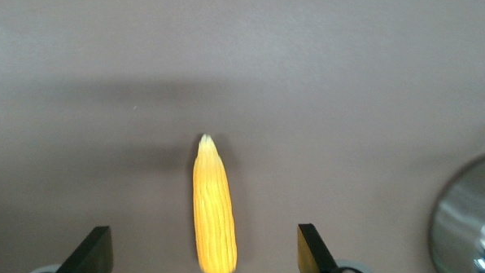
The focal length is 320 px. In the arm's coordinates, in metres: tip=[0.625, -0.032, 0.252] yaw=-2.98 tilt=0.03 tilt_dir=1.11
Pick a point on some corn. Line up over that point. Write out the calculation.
Corn: at (216, 244)
Spot straight below the gripper: (219, 134)
Error right in the picture ≈ -0.004 m
Error up in the picture ≈ -0.129 m
Picture right, in the arm's axes = (cos(yaw), sin(yaw)) = (cos(-2.98), sin(-2.98)) = (-0.987, -0.161)
Picture up, in the arm's axes = (-sin(yaw), cos(yaw)) = (0.161, -0.987)
Move = error right × picture right + error up × picture up = -0.004 × (-0.987, -0.161) + (-0.129) × (0.161, -0.987) = (-0.017, 0.128) m
New position = tip + move = (0.625, -0.032) + (-0.017, 0.128) = (0.608, 0.096) m
Length of the move = √((-0.017)² + 0.128²) = 0.129 m
Already lined up (within 0.02 m)? 0.129 ≥ 0.02, so no
